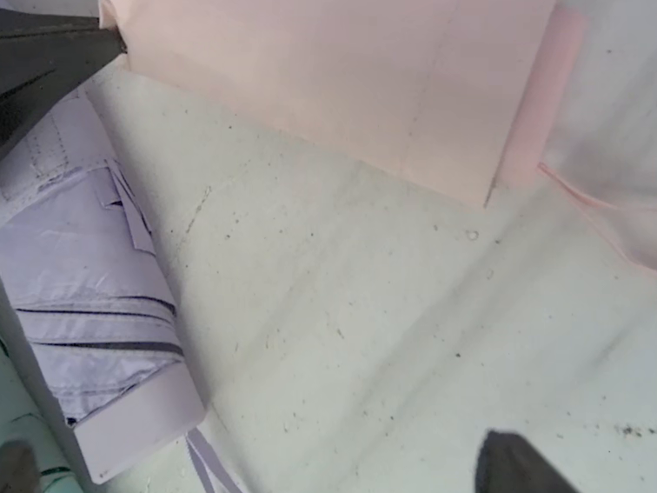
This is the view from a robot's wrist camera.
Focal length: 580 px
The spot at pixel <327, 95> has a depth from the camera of 20.9 centimeters.
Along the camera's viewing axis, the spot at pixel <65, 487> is 25.2 centimeters out.
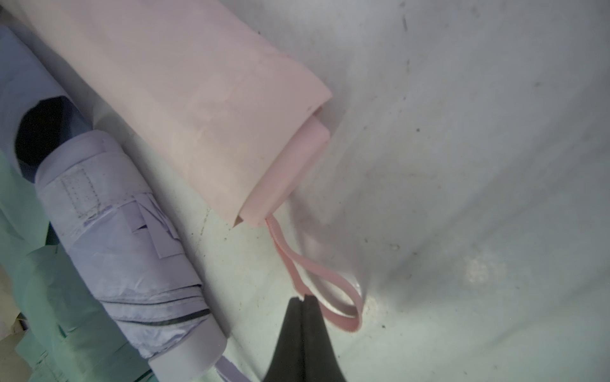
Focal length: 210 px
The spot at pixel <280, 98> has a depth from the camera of 7.5 centimeters.
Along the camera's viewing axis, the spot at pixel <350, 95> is 9.1 centimeters out.
